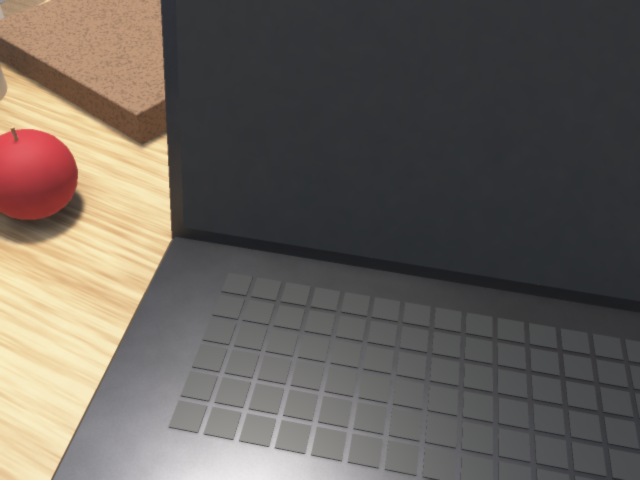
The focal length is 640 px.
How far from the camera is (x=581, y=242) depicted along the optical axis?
0.387 m

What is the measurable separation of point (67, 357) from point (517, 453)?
25.8 centimetres

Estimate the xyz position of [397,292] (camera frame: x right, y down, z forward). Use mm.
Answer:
(49, 33, 409)

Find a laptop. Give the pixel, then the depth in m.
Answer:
[387, 248], 0.412 m

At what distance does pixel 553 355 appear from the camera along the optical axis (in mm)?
378

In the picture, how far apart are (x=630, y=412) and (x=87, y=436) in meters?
0.291

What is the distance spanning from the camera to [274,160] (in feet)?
1.293

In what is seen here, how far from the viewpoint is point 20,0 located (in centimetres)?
234.8

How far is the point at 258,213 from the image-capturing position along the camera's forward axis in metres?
0.415

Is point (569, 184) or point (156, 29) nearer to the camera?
point (569, 184)

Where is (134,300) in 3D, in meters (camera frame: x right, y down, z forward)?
(-0.119, 0.039, 0.412)

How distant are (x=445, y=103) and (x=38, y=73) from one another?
15.48 inches

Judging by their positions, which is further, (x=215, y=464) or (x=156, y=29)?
(x=156, y=29)

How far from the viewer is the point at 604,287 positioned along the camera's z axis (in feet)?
1.311

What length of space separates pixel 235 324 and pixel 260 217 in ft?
0.240

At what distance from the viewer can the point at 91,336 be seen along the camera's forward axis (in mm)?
391

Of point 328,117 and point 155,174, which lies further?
point 155,174

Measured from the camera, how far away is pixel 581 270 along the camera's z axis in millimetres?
396
